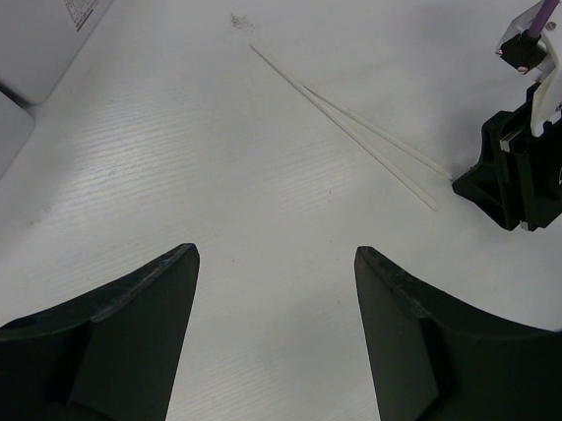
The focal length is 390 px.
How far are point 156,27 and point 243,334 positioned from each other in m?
0.269

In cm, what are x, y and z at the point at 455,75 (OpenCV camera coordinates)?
(17.8, -13.8, 38.5)

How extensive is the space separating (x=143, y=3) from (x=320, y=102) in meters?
0.172

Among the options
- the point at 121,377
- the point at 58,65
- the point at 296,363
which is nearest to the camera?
the point at 121,377

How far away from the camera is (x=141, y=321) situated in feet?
0.316

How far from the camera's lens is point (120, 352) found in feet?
0.280

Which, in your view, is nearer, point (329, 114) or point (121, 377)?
point (121, 377)

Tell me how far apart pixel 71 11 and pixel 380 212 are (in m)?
0.291

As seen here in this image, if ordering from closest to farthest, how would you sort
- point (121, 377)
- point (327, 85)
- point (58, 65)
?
point (121, 377), point (58, 65), point (327, 85)

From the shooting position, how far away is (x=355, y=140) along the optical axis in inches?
13.98

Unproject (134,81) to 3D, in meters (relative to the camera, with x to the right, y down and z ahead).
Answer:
(-0.120, -0.106, 0.317)

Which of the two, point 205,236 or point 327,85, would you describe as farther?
point 327,85

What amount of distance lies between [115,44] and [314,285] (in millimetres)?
262

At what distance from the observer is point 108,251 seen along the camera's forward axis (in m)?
0.305

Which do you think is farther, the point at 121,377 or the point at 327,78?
the point at 327,78

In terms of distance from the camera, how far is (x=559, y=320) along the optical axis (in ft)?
1.298

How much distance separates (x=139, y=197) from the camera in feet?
1.024

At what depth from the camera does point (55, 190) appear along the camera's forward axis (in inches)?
11.77

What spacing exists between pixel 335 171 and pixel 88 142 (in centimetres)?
20.8

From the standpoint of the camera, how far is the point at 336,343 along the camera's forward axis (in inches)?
13.42

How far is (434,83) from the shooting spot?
37.9 cm

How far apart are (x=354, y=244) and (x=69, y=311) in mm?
290

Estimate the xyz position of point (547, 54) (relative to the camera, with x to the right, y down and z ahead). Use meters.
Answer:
(0.161, -0.094, 0.225)
